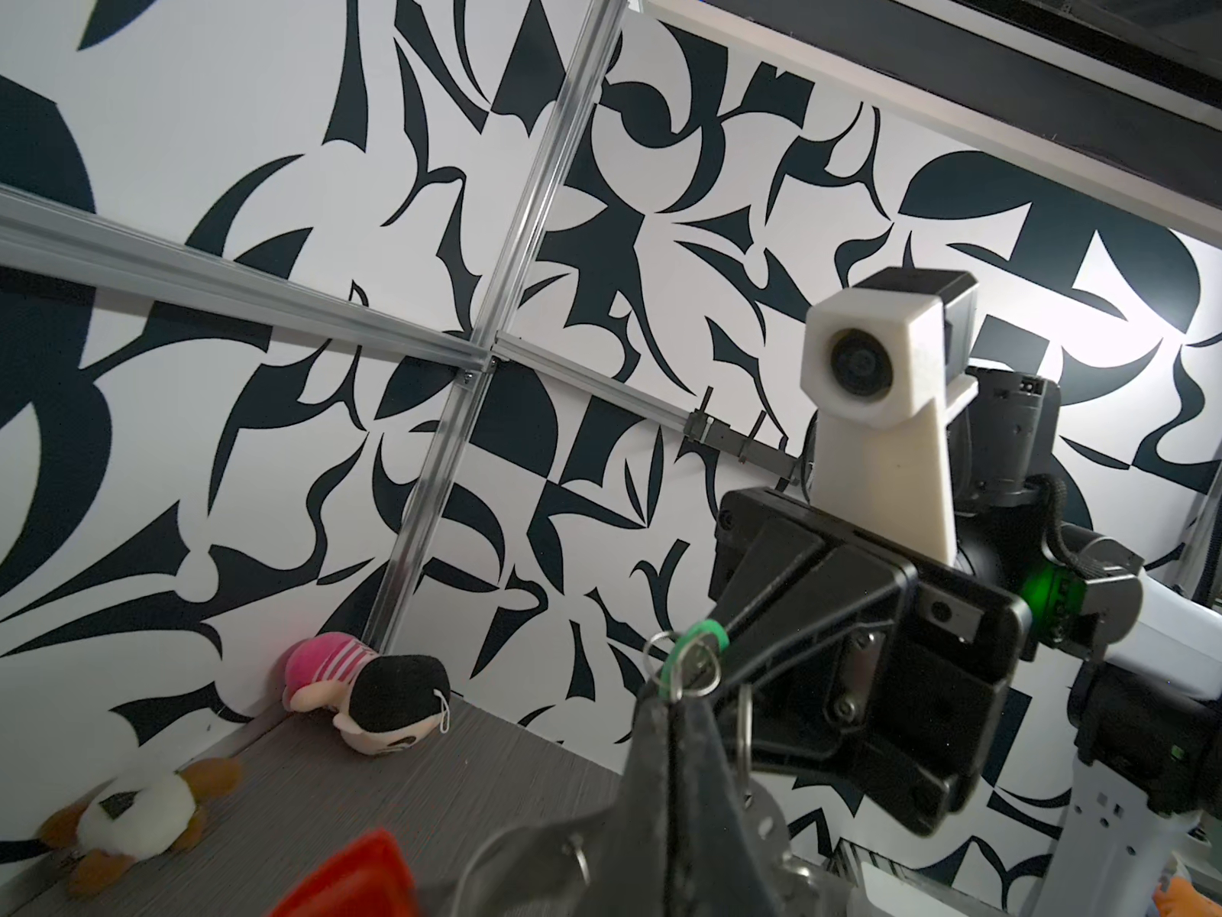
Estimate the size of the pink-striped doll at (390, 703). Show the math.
Actual size ≈ 18.2 cm
Edges: (285, 675), (449, 719)
Size in the image = √((449 - 285)² + (719 - 675)²) = 170 px
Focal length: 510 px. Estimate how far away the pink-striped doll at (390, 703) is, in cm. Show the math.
Depth = focal length × actual size / size in the image = 510 × 18.2 / 170 = 54.6 cm
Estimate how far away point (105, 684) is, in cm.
38.9
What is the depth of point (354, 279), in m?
0.48
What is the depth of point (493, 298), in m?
0.72
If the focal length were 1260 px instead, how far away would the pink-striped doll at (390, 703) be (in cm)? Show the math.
Depth = focal length × actual size / size in the image = 1260 × 18.2 / 170 = 134.9 cm
